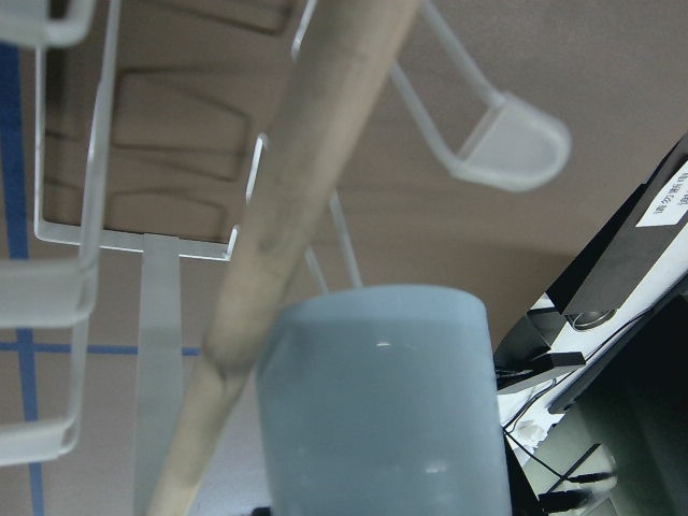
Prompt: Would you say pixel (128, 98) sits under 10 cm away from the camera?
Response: No.

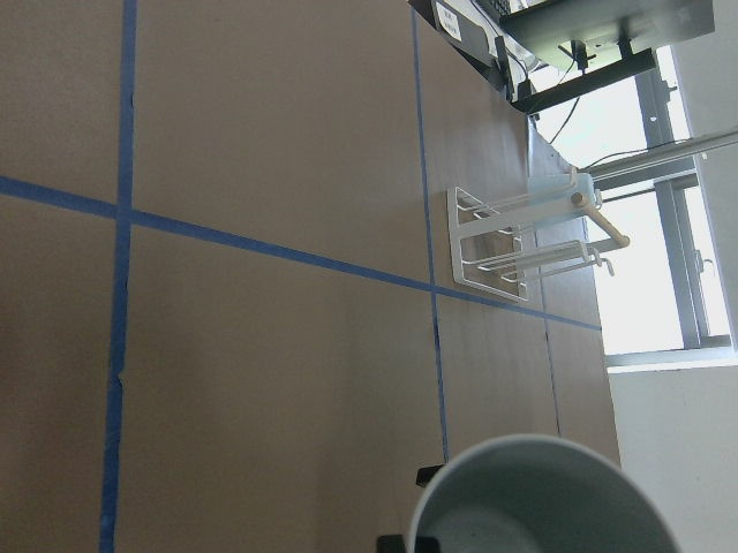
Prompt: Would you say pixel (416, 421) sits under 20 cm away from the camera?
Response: No.

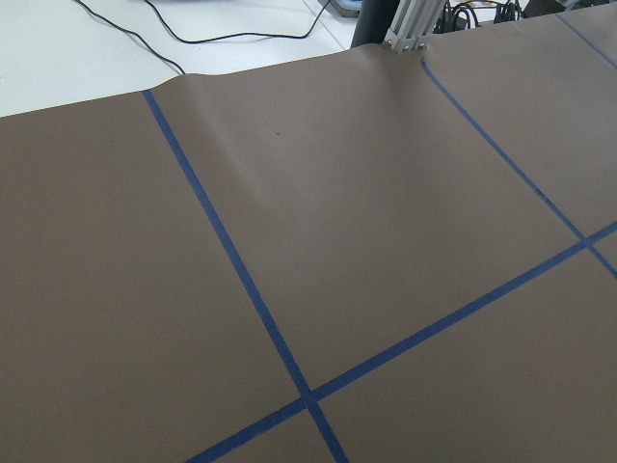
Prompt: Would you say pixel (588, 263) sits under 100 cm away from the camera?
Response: Yes.

